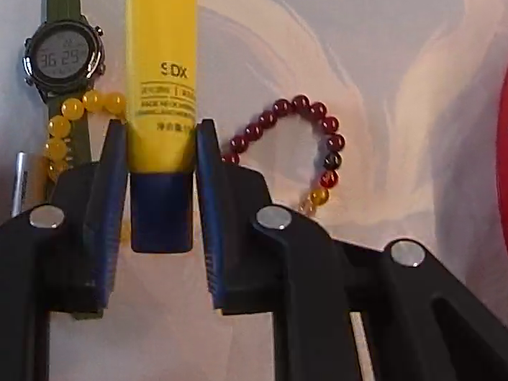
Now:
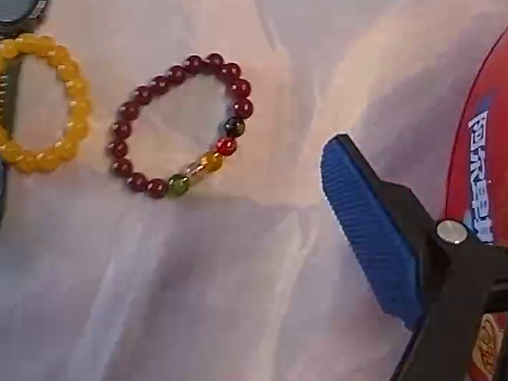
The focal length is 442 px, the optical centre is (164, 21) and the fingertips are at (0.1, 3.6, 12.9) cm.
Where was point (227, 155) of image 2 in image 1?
[330, 188]
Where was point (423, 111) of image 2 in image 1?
[469, 125]
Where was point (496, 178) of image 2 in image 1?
out of view
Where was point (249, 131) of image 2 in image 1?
[343, 163]
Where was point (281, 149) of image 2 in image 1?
[370, 174]
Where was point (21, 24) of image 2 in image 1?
[79, 80]
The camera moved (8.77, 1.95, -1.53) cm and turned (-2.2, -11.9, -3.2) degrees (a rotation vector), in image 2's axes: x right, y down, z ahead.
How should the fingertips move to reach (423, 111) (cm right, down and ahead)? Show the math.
Match in image 1: (469, 125)
Lens distortion: too large to triangulate
Depth by eye ~ 18.4 cm
Right of the camera ~ 12.5 cm
Down from the camera ~ 4.3 cm
From the fingertips = (right, down, depth) - fingertips = (12.5, 4.3, 18.4) - (0.1, 3.6, 12.9) = (12.4, 0.7, 5.5) cm
Is that point where the fingertips would close? no
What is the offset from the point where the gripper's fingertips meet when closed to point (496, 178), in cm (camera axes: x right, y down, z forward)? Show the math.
Match in image 1: out of view, so can't triangulate
Depth by eye ~ 11.4 cm
Right of the camera ~ 11.5 cm
Down from the camera ~ 5.4 cm
From the fingertips = (right, down, depth) - fingertips = (11.5, 5.4, 11.4) - (0.1, 3.6, 12.9) = (11.4, 1.8, -1.5) cm
Is that point where the fingertips would close? no
